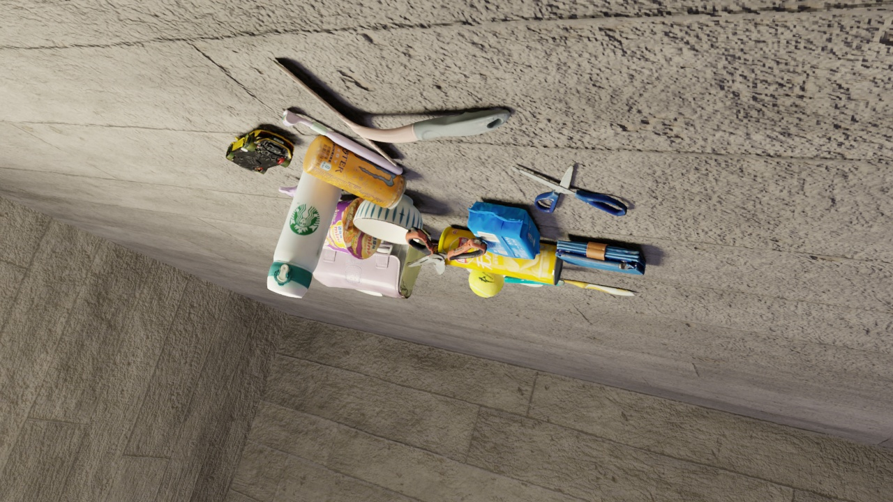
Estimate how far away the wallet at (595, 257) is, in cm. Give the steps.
Edge pixels: (556, 249), (645, 263)
Actual size across the view ≈ 14.7 cm
Apparent size = sqrt((645 - 556)^2 + (263 - 249)^2) = 90 px
Focal length ≈ 640 px
Depth = focal length * actual size / apparent size = 640 * 14.7 / 90 = 104.5 cm
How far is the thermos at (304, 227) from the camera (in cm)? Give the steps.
Edge pixels: (322, 180), (282, 295)
Actual size across the view ≈ 18.2 cm
Apparent size = sqrt((322 - 282)^2 + (295 - 180)^2) = 122 px
Depth = focal length * actual size / apparent size = 640 * 18.2 / 122 = 95.5 cm
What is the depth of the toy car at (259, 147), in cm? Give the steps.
Edge pixels: (227, 150), (294, 150)
Actual size across the view ≈ 10.3 cm
Apparent size = 294 - 227 = 67 px
Depth = focal length * actual size / apparent size = 640 * 10.3 / 67 = 98.4 cm
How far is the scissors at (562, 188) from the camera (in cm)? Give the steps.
Edge pixels: (513, 167), (628, 208)
Actual size across the view ≈ 16.2 cm
Apparent size = sqrt((628 - 513)^2 + (208 - 167)^2) = 122 px
Depth = focal length * actual size / apparent size = 640 * 16.2 / 122 = 85.0 cm
